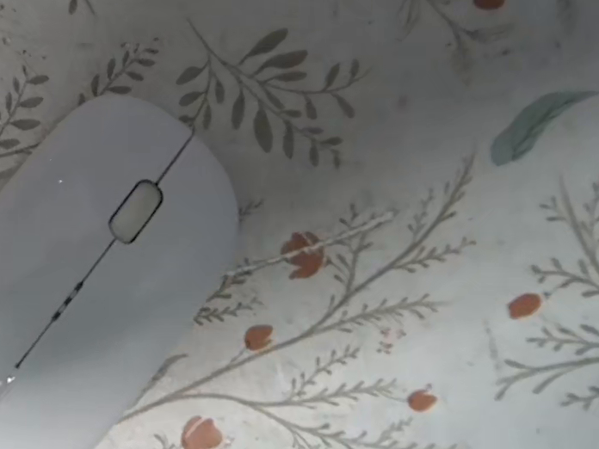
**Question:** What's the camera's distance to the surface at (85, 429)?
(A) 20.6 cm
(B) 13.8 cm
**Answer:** B

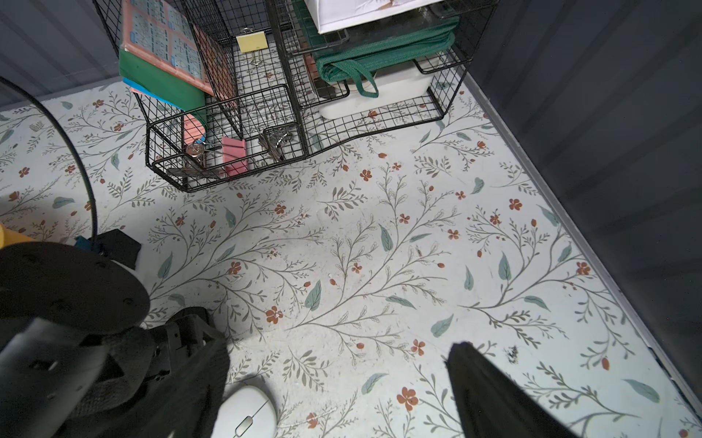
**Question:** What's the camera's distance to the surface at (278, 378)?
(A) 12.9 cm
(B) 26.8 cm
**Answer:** B

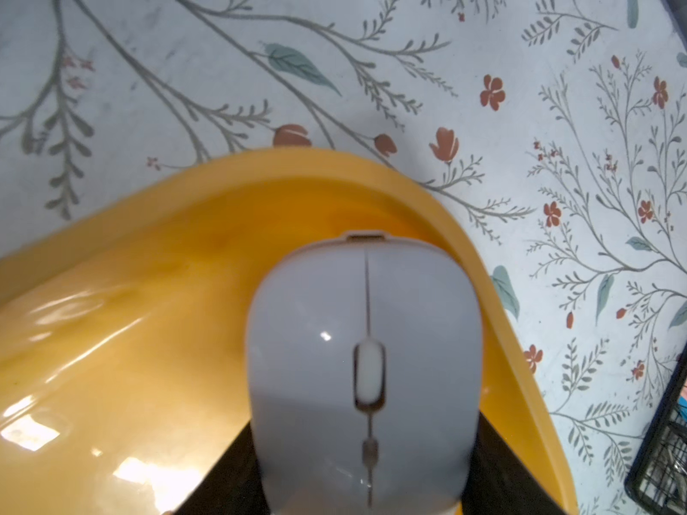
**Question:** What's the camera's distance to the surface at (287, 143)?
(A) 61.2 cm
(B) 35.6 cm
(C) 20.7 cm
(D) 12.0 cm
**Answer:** D

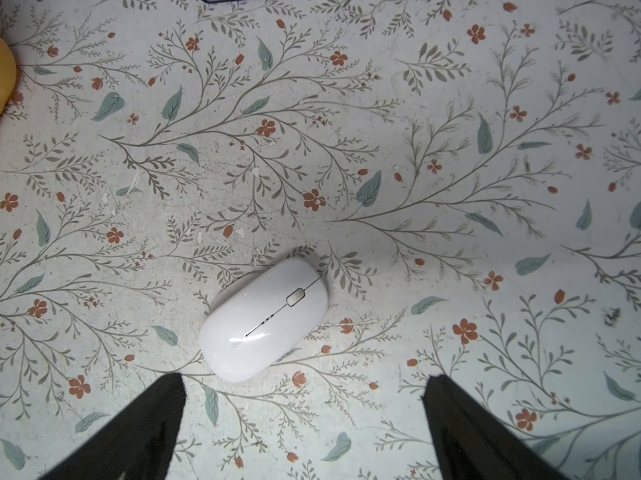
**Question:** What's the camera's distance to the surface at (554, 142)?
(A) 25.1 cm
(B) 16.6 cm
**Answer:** A

